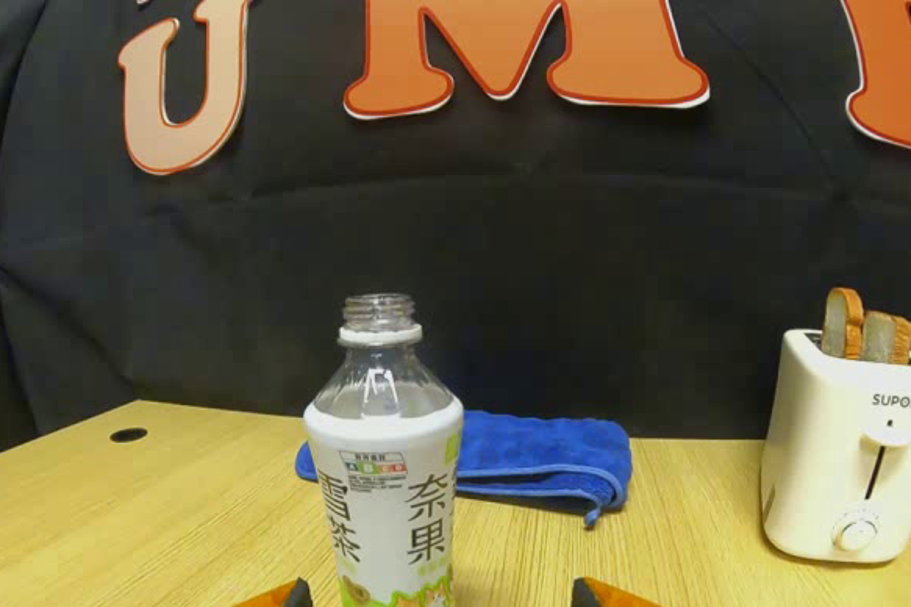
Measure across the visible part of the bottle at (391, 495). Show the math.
Physical size ~ 4.6 cm
Edge pixels: (324, 495), (455, 495)
Size in the image = 455 - 324 = 131 px
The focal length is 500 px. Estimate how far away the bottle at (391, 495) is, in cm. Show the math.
Depth = focal length * physical size / size in the image = 500 * 4.6 / 131 = 17.6 cm
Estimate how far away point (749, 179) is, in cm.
35.0
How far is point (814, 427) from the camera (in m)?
0.245
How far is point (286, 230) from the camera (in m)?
0.526
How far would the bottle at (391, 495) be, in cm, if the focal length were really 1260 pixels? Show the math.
Depth = focal length * physical size / size in the image = 1260 * 4.6 / 131 = 44.2 cm
